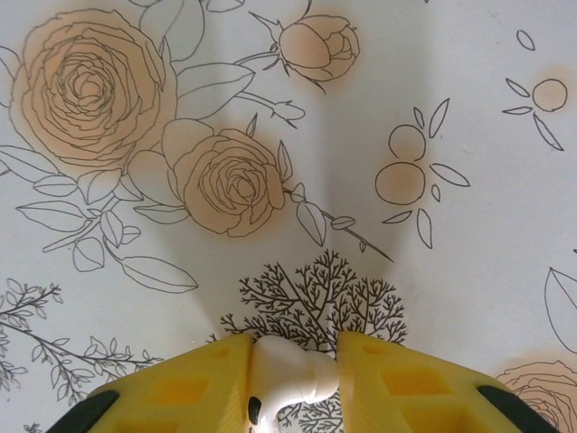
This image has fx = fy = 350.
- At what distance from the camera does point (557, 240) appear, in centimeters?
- about 8.9 cm
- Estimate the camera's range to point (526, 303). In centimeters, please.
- about 9.1 cm
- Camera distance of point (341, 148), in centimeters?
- about 8.8 cm
